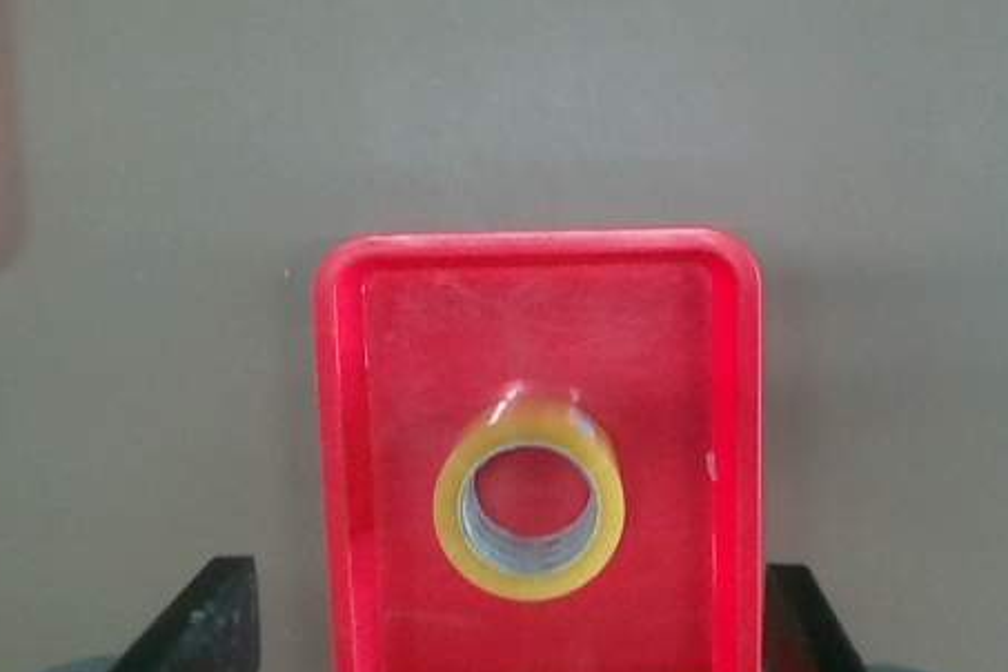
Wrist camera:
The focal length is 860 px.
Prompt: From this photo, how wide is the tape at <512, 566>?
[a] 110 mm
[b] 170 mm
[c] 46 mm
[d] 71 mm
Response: [a] 110 mm

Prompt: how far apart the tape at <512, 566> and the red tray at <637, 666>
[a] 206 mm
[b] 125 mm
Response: [b] 125 mm

